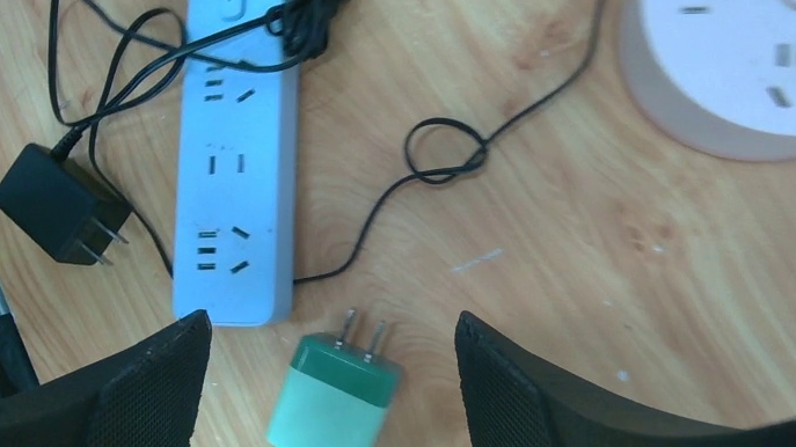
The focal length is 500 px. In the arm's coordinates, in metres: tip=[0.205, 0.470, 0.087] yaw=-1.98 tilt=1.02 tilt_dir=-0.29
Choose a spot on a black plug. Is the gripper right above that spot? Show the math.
Black plug: at (53, 198)
Spot straight below the gripper: (367, 325)
Gap right in the image ≈ -0.140 m
Gap up in the image ≈ 0.056 m
Image right, in the arm's axes = (cos(yaw), sin(yaw)) = (cos(-1.98), sin(-1.98)) = (-0.398, -0.917)
Image up, in the arm's axes = (-sin(yaw), cos(yaw)) = (0.917, -0.398)
Move = gap right × image right + gap up × image up = -0.140 × (-0.398, -0.917) + 0.056 × (0.917, -0.398) = (0.107, 0.106) m
Goal = tip + move = (0.205, 0.470) + (0.107, 0.106) = (0.312, 0.576) m
Length of the move = √(0.107² + 0.106²) = 0.151 m
Lined up (within 0.02 m)? 0.151 ≥ 0.02, so no
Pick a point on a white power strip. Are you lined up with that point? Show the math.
White power strip: at (238, 140)
Spot straight below the gripper: (367, 325)
Gap right in the image ≈ -0.048 m
Gap up in the image ≈ 0.074 m
Image right, in the arm's axes = (cos(yaw), sin(yaw)) = (cos(-1.98), sin(-1.98)) = (-0.398, -0.917)
Image up, in the arm's axes = (-sin(yaw), cos(yaw)) = (0.917, -0.398)
Move = gap right × image right + gap up × image up = -0.048 × (-0.398, -0.917) + 0.074 × (0.917, -0.398) = (0.087, 0.015) m
Goal = tip + move = (0.205, 0.470) + (0.087, 0.015) = (0.292, 0.485) m
Length of the move = √(0.087² + 0.015²) = 0.088 m
Lined up (within 0.02 m)? 0.088 ≥ 0.02, so no
